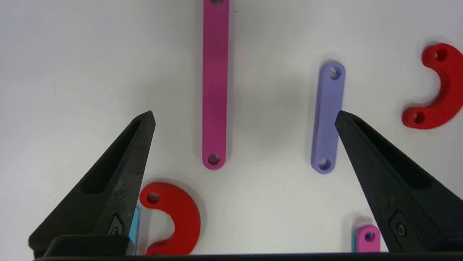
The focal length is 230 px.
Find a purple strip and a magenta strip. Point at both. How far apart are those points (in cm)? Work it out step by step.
Purple strip: pixel (328, 115), depth ≈ 18.1 cm
Magenta strip: pixel (215, 83), depth ≈ 16.9 cm
Gap in the image plane ≈ 9.1 cm
Depth gap = 18.1 − 16.9 = 1.2 cm
Total distance = √(gap in the image plane² + depth gap²) = √(9.1² + 1.2²) = 9.2 cm
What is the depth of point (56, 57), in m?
0.166
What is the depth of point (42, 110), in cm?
17.1
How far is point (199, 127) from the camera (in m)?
0.182
